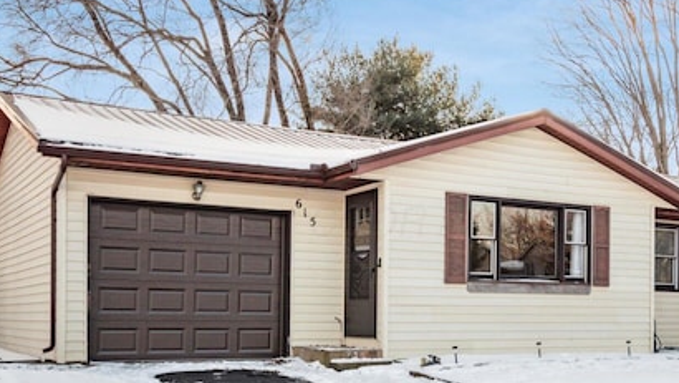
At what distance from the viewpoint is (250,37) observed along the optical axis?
2764cm

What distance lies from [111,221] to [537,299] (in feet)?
19.6

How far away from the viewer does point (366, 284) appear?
37.5 feet

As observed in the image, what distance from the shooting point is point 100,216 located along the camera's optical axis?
35.0 ft

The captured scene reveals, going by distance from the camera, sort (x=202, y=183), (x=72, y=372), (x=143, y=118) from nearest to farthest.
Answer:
1. (x=72, y=372)
2. (x=202, y=183)
3. (x=143, y=118)

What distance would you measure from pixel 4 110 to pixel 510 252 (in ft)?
24.5

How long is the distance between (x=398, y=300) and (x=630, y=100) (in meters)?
22.0

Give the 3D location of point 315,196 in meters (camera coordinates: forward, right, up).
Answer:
(11.84, -0.33, -0.07)

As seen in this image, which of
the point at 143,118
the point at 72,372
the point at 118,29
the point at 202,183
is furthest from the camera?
the point at 118,29

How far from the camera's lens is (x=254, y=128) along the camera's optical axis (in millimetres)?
14764

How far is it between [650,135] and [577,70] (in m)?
3.57

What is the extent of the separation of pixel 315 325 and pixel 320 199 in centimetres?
175

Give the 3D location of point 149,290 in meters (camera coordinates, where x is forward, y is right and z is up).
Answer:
(10.86, -2.38, -1.26)

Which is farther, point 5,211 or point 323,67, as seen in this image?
point 323,67

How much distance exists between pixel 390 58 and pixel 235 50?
4.98 meters

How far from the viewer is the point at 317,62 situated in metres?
28.5

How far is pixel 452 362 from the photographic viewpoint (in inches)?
420

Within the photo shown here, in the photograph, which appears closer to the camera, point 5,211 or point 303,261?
point 303,261

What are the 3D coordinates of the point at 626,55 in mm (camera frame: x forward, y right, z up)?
(29701, 10326, 4898)

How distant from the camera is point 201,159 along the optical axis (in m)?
10.5

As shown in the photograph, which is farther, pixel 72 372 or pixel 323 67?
pixel 323 67

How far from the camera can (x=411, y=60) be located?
2777 centimetres

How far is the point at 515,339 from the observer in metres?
11.9
